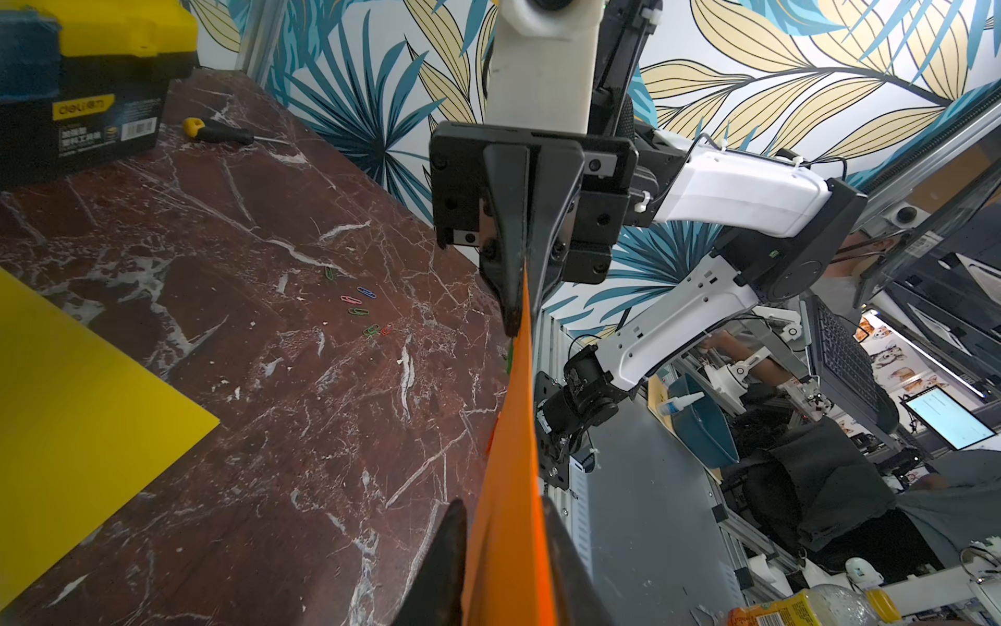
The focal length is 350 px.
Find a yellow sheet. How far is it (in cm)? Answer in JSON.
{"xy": [99, 424], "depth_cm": 25.1}
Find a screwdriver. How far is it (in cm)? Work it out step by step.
Position in the image: (210, 131)
Edges: (183, 127), (288, 142)
Apparent size = √((288 - 183)² + (142 - 127)²) = 106 px
Real size ≈ 15.6 cm
Depth = focal length · real size / apparent size = 350 · 15.6 / 106 = 51.5 cm
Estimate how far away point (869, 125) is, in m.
0.583
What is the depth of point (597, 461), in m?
0.602
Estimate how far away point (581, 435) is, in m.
0.560
